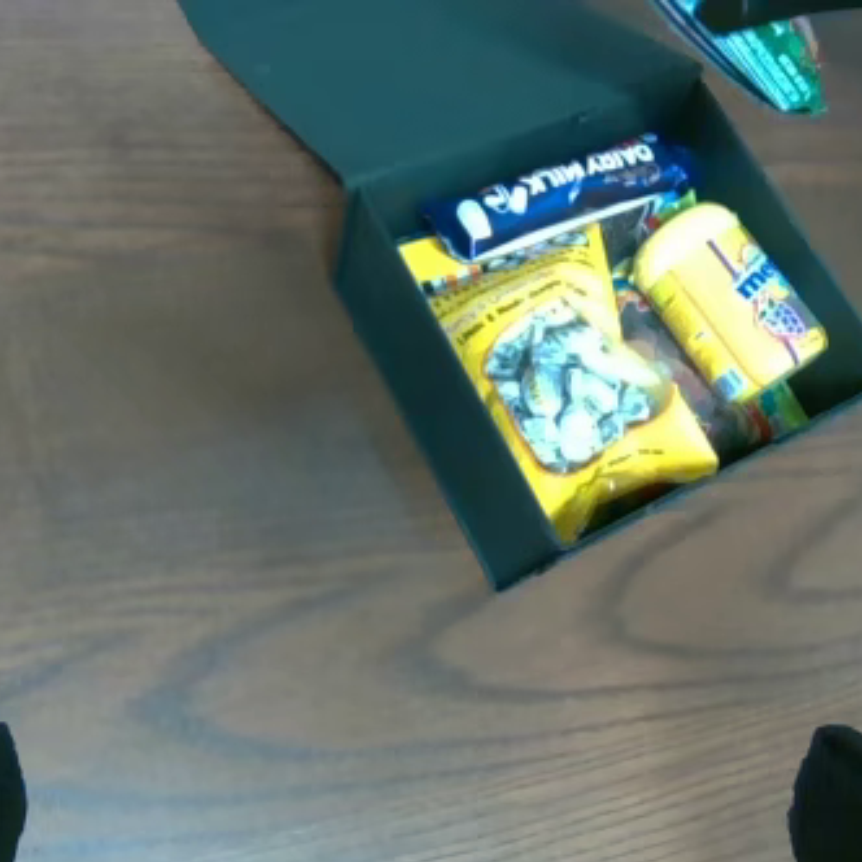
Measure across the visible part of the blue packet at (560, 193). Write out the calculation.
True span ≈ 3.2 cm
Edge pixels: (552, 166), (571, 228)
Apparent span = √((571 − 552)² + (228 − 166)²) = 65 px
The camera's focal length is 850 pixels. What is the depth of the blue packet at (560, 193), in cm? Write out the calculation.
Distance from the camera = focal length × true span ÷ apparent span = 850 × 3.2 ÷ 65 = 41.8 cm
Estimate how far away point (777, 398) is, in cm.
41.4
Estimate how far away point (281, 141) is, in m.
0.45
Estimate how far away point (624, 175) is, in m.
0.42
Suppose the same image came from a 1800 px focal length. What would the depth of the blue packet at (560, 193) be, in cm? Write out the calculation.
Distance from the camera = focal length × true span ÷ apparent span = 1800 × 3.2 ÷ 65 = 88.6 cm
